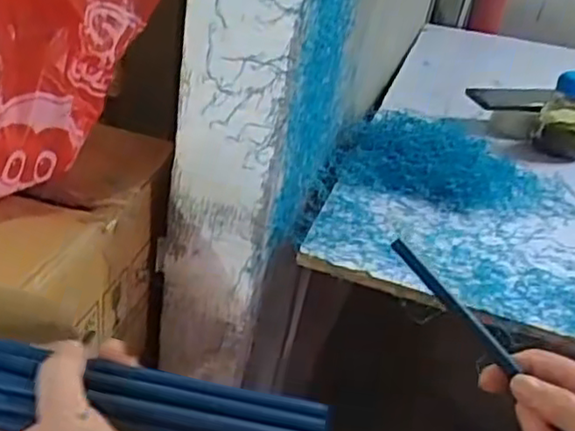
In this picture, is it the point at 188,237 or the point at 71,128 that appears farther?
the point at 188,237

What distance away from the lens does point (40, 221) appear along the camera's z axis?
589 millimetres

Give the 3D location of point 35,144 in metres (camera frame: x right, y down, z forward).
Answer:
(-0.246, -0.070, 0.616)

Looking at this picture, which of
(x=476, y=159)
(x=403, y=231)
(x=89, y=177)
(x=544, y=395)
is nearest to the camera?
(x=544, y=395)

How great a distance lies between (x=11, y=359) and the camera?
35.8 centimetres

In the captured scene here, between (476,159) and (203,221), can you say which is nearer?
(203,221)

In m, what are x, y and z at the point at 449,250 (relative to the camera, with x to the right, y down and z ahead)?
(0.171, 0.038, 0.763)

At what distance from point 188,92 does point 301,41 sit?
0.118 m

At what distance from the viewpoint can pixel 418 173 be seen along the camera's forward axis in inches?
34.45

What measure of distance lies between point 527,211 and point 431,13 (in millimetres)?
913

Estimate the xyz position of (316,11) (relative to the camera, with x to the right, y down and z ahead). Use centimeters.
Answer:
(2.4, -18.3, 60.4)

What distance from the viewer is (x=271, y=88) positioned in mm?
615

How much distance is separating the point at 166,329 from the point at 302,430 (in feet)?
1.408

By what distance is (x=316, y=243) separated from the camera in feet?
2.387

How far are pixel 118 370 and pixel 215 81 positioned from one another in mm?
331

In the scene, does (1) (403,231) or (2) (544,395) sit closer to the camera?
(2) (544,395)

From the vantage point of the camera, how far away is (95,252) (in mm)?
603

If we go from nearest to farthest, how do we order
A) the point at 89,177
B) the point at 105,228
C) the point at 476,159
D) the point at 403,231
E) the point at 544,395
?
the point at 544,395
the point at 105,228
the point at 89,177
the point at 403,231
the point at 476,159

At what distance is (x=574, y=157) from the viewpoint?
1038mm

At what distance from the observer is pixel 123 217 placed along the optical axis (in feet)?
2.079

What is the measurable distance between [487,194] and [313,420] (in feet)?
1.820

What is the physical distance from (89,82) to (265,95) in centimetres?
18.1

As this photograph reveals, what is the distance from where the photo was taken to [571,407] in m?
0.425
